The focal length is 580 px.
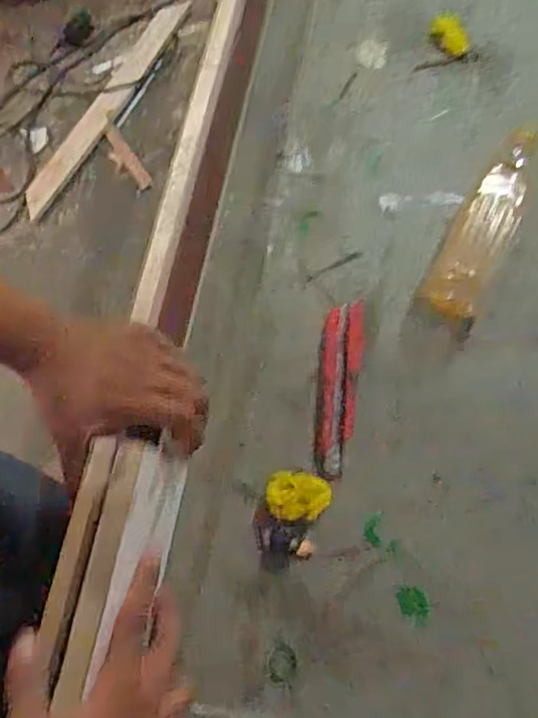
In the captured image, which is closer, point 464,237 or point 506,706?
point 506,706

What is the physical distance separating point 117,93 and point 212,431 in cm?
149.7

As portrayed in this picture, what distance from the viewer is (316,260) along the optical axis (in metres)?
0.536

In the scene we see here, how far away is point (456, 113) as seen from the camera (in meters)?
0.600

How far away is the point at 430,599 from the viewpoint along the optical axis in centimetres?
44.8

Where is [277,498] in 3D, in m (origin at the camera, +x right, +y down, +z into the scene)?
(0.007, 0.109, 0.450)

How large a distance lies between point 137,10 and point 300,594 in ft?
6.256

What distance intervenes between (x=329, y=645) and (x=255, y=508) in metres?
0.116

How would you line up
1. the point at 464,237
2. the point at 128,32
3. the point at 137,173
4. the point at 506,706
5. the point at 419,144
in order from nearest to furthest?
the point at 506,706, the point at 464,237, the point at 419,144, the point at 137,173, the point at 128,32

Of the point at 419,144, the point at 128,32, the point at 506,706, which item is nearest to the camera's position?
the point at 506,706

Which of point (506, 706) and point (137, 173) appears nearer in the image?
point (506, 706)

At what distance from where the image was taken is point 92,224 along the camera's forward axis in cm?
162.3

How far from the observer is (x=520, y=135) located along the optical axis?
22.17 inches

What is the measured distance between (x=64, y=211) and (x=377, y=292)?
1.311 m

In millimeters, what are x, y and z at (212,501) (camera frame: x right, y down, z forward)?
(-44, 112, 450)

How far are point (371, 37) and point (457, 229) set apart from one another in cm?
25.6

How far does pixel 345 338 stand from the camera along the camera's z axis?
0.505 m

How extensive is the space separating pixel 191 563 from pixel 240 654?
7.5cm

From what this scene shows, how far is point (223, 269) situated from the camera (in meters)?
0.513

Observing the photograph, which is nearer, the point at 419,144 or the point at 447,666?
the point at 447,666

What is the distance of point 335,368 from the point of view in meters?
0.497

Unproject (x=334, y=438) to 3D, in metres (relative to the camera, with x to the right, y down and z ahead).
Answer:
(0.055, 0.066, 0.479)

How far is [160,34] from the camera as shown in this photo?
5.722 feet
